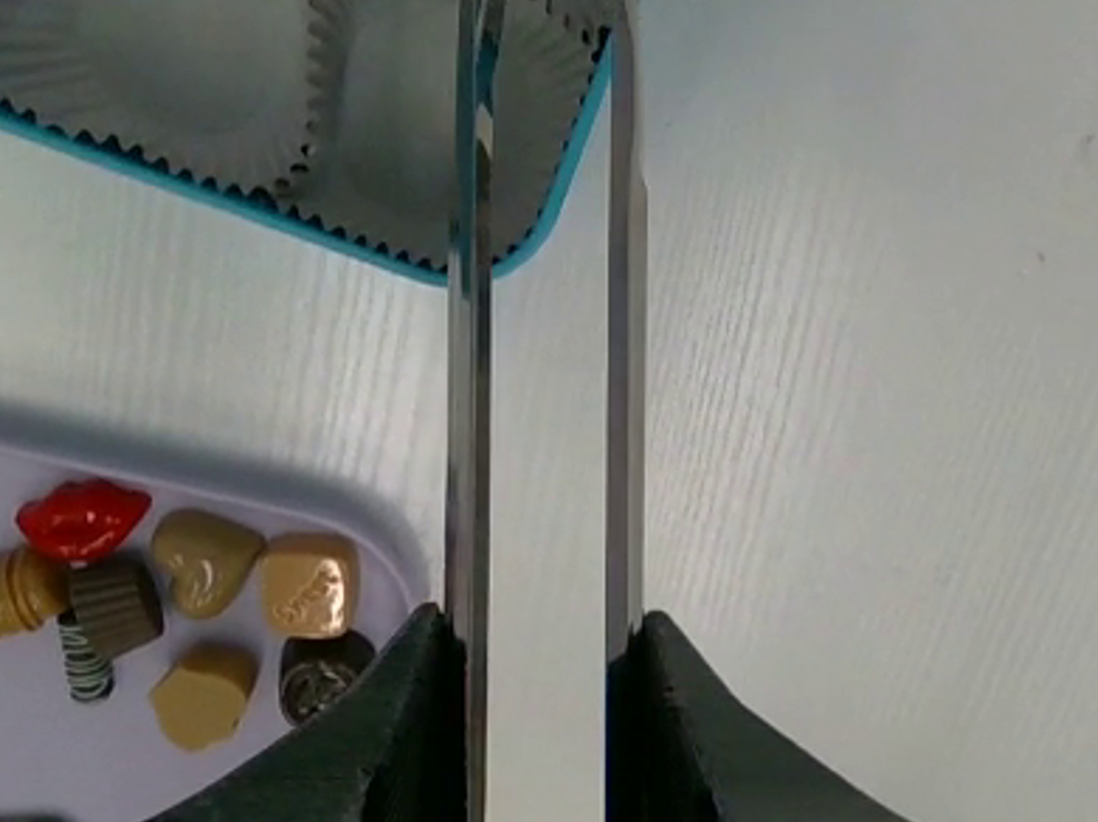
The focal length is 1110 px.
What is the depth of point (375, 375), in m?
0.281
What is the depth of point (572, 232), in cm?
27.1
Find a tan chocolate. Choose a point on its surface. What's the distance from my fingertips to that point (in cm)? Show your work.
Where the fingertips would meet: at (543, 633), depth ≈ 14.9 cm
Tan chocolate: at (206, 550), depth ≈ 28.3 cm
Forward = object depth - fingertip depth = 28.3 - 14.9 = 13.4 cm
Right of the fingertips ≈ -8.9 cm
Down from the fingertips ≈ -0.5 cm
Distance = √(forward² + right² + down²) = √(13.4² + (-8.9)² + (-0.5)²) = 16.1 cm
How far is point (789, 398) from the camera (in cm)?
29.1
